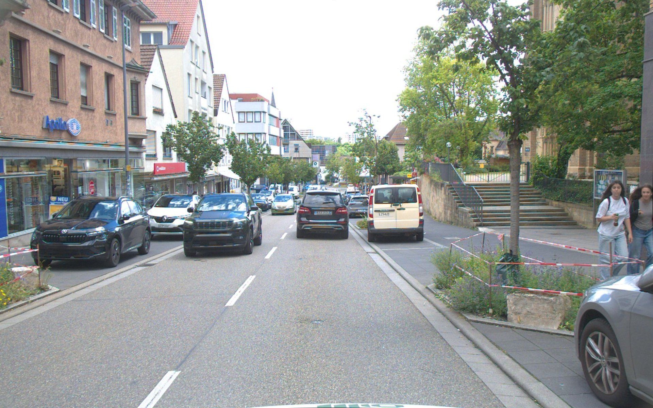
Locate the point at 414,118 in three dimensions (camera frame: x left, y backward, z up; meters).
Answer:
(-7.80, -51.97, 7.44)

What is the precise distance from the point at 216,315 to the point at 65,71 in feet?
53.1

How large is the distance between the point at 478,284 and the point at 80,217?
35.7 ft

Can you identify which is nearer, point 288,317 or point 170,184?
point 288,317

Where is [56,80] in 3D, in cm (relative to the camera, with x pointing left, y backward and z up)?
(988, -1971, 412)

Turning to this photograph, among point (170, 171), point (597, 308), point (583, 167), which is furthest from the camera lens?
point (170, 171)

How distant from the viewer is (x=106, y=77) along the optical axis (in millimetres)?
24690

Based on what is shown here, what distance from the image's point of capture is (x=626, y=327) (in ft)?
12.5

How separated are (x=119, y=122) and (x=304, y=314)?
824 inches

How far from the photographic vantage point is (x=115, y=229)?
41.1 feet

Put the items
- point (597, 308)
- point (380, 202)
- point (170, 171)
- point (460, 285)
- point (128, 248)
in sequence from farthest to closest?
point (170, 171) > point (380, 202) > point (128, 248) > point (460, 285) > point (597, 308)

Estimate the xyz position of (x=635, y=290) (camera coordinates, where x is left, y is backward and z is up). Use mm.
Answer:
(-2104, -3801, -591)

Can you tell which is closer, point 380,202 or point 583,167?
point 380,202

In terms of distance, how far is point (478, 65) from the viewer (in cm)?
809

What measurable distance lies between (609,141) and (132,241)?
16.0m

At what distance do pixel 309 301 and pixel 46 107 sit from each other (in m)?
14.5

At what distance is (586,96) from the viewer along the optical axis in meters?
20.9

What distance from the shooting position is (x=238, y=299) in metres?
8.33

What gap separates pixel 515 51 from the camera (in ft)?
26.4

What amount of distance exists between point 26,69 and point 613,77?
65.8 feet

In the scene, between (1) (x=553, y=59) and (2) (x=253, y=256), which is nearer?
(1) (x=553, y=59)

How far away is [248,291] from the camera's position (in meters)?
9.09

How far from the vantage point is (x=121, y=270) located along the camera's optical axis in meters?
12.0
